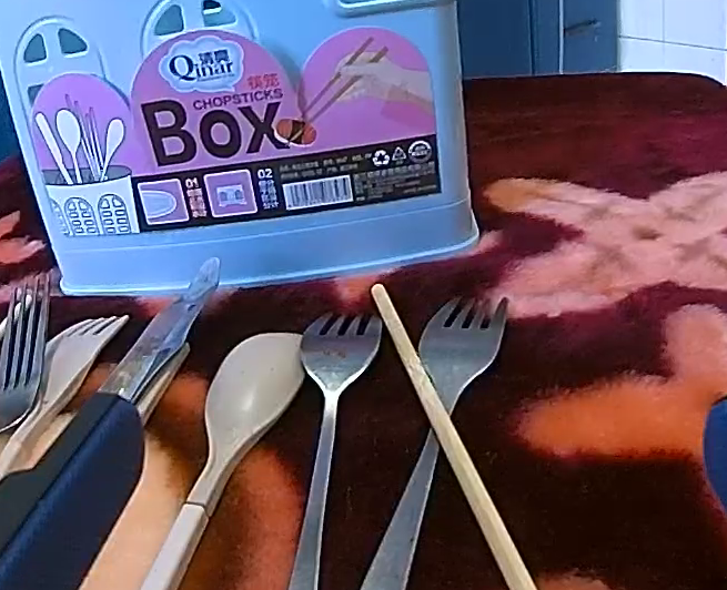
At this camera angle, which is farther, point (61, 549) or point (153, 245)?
point (153, 245)

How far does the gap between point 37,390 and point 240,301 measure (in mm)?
83

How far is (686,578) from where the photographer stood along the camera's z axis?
121 mm

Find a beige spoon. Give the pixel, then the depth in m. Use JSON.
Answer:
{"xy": [242, 389], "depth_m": 0.193}

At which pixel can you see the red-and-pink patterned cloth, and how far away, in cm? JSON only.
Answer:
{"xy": [697, 145], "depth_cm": 33.5}

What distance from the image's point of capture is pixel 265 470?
0.563 ft

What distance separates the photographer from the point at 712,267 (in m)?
0.23

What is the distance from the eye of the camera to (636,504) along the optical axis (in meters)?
0.14

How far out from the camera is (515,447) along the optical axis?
16.6cm

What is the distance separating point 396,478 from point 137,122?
0.16m

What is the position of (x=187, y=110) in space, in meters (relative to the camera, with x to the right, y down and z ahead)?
(-0.066, -0.066, 0.238)

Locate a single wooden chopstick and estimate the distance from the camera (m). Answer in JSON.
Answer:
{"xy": [475, 467], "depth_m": 0.158}

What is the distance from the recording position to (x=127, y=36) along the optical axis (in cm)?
22.6

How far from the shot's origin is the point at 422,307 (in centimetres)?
23.2

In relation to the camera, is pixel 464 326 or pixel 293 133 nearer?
pixel 464 326

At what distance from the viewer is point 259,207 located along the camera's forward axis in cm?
26.0

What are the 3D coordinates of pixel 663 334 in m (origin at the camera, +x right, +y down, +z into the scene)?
(0.091, 0.014, 0.194)

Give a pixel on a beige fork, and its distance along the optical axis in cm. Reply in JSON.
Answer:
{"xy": [76, 356], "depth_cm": 21.7}

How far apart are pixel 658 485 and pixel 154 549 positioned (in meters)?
0.12

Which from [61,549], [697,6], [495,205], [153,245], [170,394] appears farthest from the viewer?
[697,6]

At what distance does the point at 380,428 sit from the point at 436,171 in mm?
117
